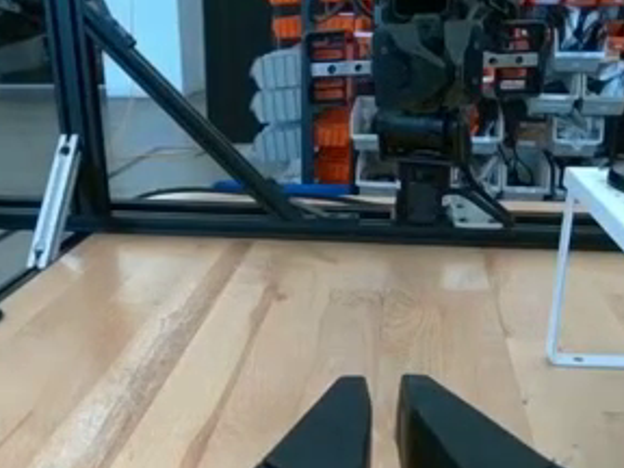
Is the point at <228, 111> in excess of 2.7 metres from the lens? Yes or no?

Yes

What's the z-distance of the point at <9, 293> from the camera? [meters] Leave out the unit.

0.61

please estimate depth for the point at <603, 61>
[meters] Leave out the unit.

2.12

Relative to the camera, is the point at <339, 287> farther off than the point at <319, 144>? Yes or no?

No

